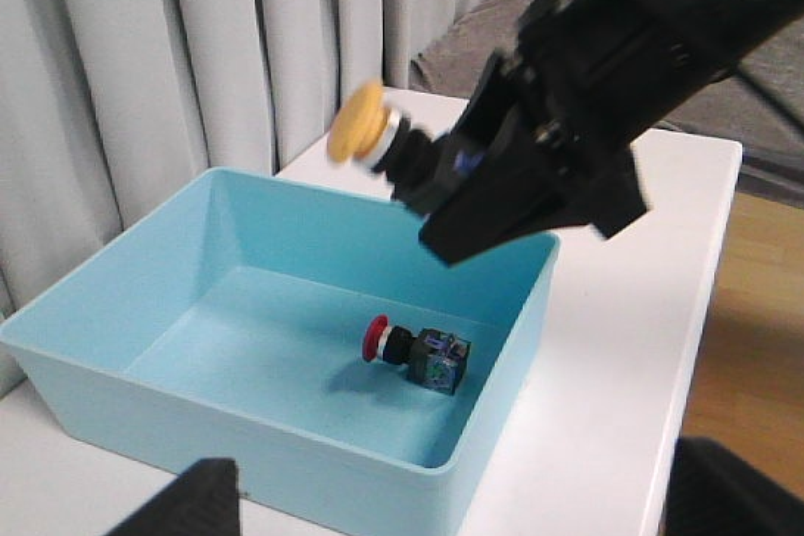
Query: In terms of the image's left and right, which way does the yellow button at (358,127) go to reach the blue box at (203,337)?
Result: Left
Query: quick one: in the image, would the yellow button at (358,127) go down or up to get to the blue box at (203,337)?
Result: Down
Query: Does the yellow button at (358,127) lie farther from the camera than the blue box at (203,337), or closer to it?
Result: Closer
